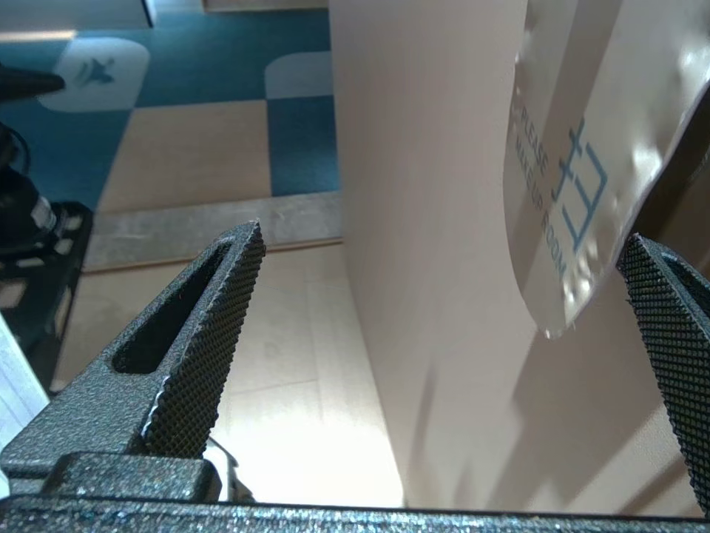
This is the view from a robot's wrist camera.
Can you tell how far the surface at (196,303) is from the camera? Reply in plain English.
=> It's 95 millimetres away.
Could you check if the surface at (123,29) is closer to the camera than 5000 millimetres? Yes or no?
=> Yes.
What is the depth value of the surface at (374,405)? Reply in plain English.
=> About 1059 millimetres.
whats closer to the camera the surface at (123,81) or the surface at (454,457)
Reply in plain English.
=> The surface at (454,457) is closer.
